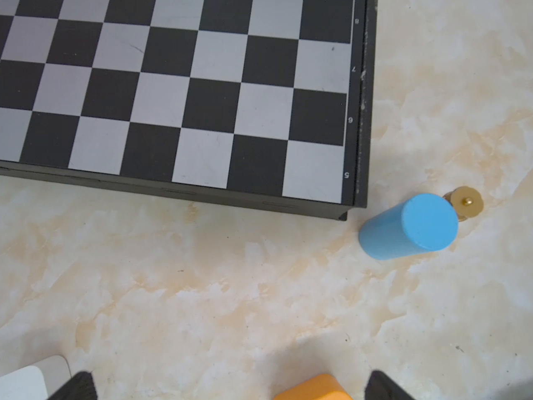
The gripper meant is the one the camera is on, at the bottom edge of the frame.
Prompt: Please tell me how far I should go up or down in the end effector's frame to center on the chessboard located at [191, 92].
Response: Up 8.0 centimeters.

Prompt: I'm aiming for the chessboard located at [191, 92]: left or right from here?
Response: Left.

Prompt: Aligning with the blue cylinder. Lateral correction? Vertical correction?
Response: Right 9.6 centimeters; up 2.2 centimeters.

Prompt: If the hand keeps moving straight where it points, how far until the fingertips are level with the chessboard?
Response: 14.8 centimeters.

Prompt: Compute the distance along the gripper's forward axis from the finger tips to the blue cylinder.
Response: 7.0 centimeters.

